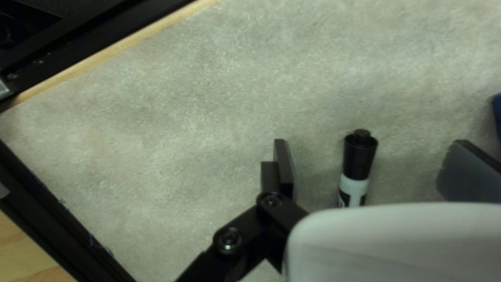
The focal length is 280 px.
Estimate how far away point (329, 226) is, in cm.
7.6
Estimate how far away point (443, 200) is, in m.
0.189
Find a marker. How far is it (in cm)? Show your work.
Position in the image: (361, 143)
Opposite edges: (343, 167), (369, 170)
Apparent size = √((369 - 343)² + (170 - 167)²) = 26 px
Real size ≈ 1.5 cm
Distance = focal length · real size / apparent size = 280 · 1.5 / 26 = 16.2 cm
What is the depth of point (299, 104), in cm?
16.1
